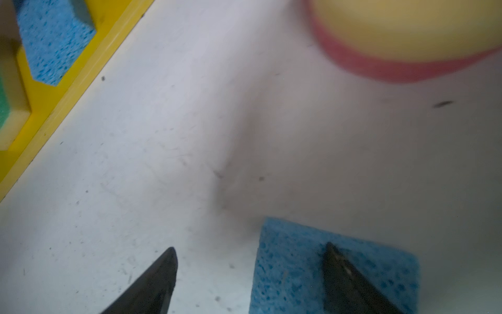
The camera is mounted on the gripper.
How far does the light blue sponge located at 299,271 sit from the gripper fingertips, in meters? 0.027
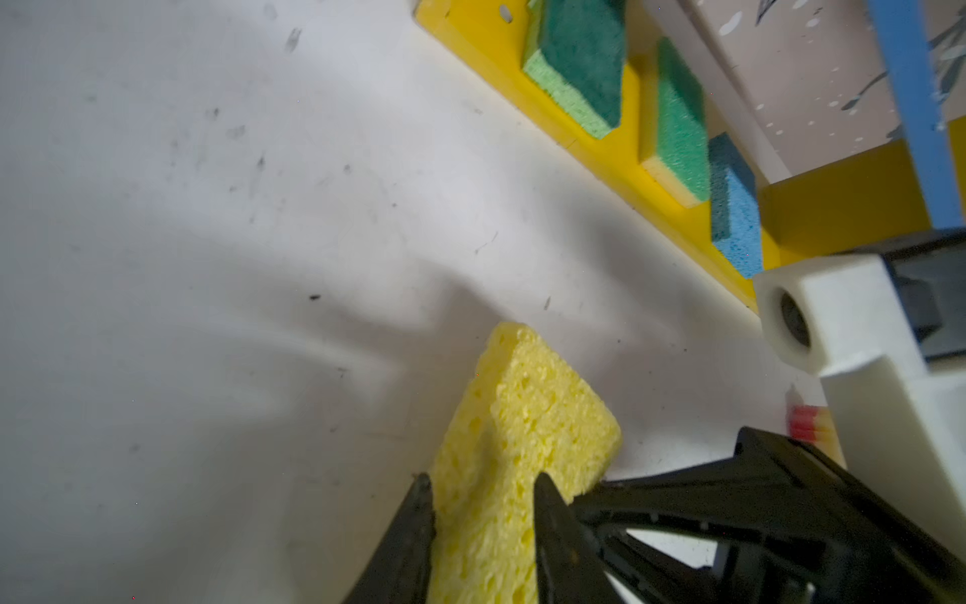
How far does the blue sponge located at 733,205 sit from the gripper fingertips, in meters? 0.353
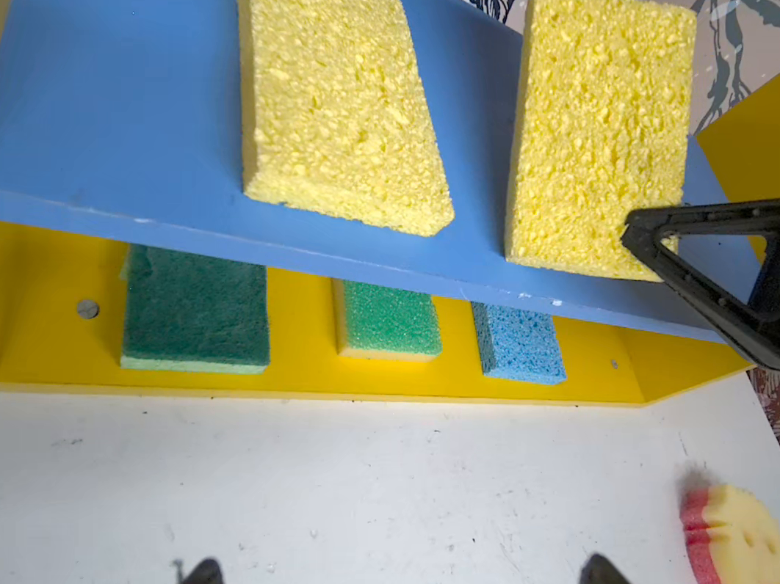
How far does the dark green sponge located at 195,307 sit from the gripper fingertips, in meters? 0.195
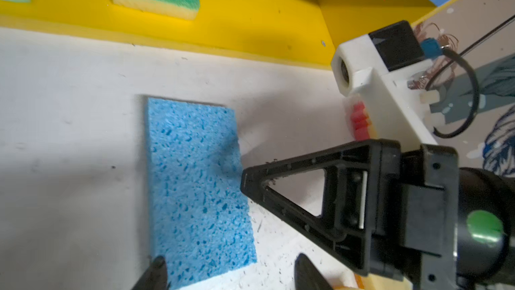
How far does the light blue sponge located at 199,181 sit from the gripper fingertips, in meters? 0.080
